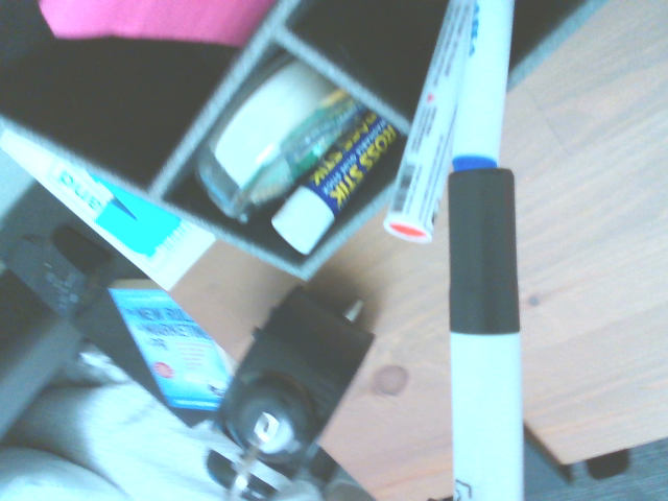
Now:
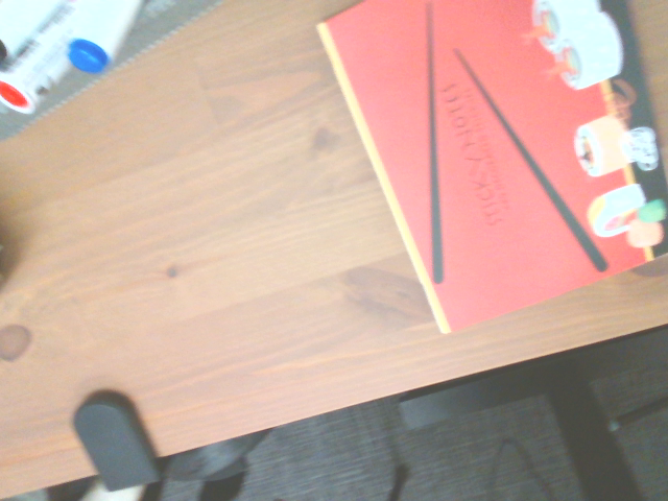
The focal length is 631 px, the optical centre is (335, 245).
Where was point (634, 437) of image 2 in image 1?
out of view
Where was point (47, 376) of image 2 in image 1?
[429, 405]
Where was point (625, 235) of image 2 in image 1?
out of view
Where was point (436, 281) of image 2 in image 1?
out of view
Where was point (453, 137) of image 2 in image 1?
out of view
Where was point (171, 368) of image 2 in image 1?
[555, 387]
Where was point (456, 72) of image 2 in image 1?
out of view
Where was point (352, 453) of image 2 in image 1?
hidden
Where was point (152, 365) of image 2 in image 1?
[533, 386]
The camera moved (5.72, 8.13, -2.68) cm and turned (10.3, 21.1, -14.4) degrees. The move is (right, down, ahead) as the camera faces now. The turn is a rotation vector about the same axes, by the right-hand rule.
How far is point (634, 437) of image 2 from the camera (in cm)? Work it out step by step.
Match in image 1: out of view, so can't triangulate
Depth by eye ≈ 119.0 cm
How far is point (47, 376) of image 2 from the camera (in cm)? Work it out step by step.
Match in image 1: (429, 405)
Lens distortion: small
Corrected for the turn = (429, 405) rotated by (-10.3, -21.1, 14.4) degrees = (131, 529)
Disparity in y = 529 - 376 = 153 px
Pixels from centre = 529 - 245 = 284 px
Depth = (focal length × move down - pixels from centre × move ahead) / disparity = (631 × 8.13 - 284 × (-2.68)) / 153 = (5130.03 - (-761.12)) / 153 = 5891.15 / 153 = 38.5 cm
